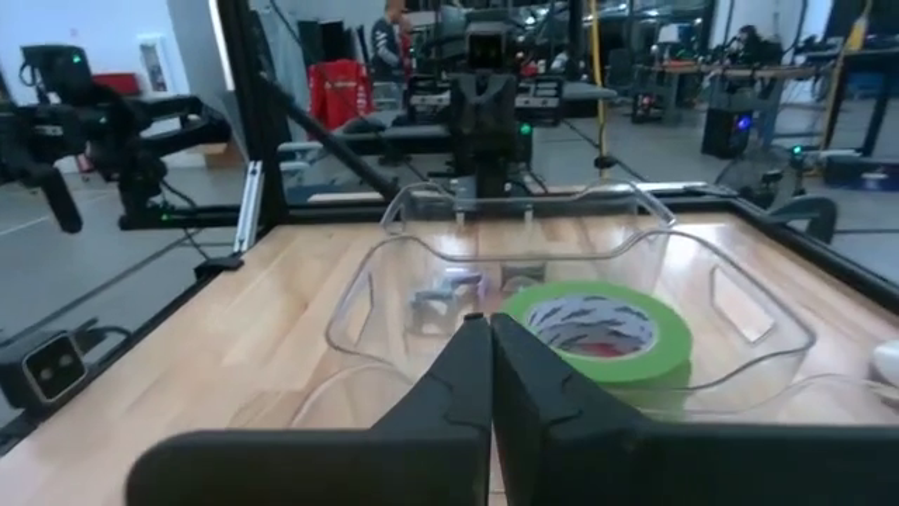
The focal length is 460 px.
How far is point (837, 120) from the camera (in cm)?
353.2
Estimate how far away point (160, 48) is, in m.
4.139
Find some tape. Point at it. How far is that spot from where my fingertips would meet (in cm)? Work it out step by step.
Where the fingertips would meet: at (490, 333), depth ≈ 10.9 cm
Tape: at (615, 332), depth ≈ 30.0 cm
Ahead = object depth - fingertip depth = 30.0 - 10.9 = 19.1 cm
Right of the fingertips ≈ 10.2 cm
Down from the fingertips ≈ 3.2 cm
Total distance = √(ahead² + right² + down²) = √(19.1² + 10.2² + 3.2²) = 21.9 cm
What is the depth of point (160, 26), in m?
4.089
